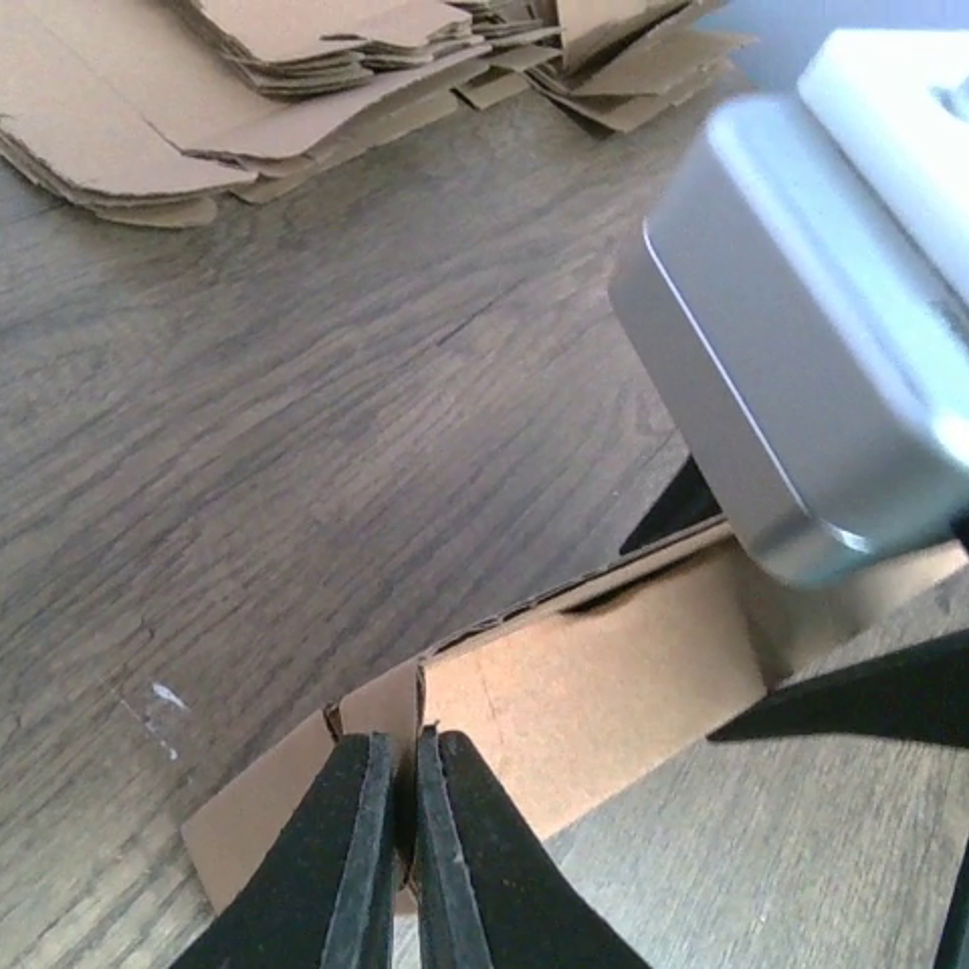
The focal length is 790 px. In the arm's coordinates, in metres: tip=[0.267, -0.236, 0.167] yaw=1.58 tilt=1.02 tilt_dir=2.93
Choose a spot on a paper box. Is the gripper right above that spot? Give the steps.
Paper box: pixel (614, 687)
Spot straight below the gripper: (401, 781)
Offset right in the image ≈ 0.044 m
Offset up in the image ≈ 0.022 m
Image right, in the arm's axes = (cos(yaw), sin(yaw)) = (cos(1.58), sin(1.58)) = (-0.009, 1.000)
Image up, in the arm's axes = (-sin(yaw), cos(yaw)) = (-1.000, -0.009)
Move = offset right · image right + offset up · image up = 0.044 · (-0.009, 1.000) + 0.022 · (-1.000, -0.009) = (-0.022, 0.044) m
Goal = tip + move = (0.267, -0.236) + (-0.022, 0.044) = (0.245, -0.192) m
Length of the move = √((-0.022)² + 0.044²) = 0.049 m
Lined up (within 0.02 m)? 0.049 ≥ 0.02, so no
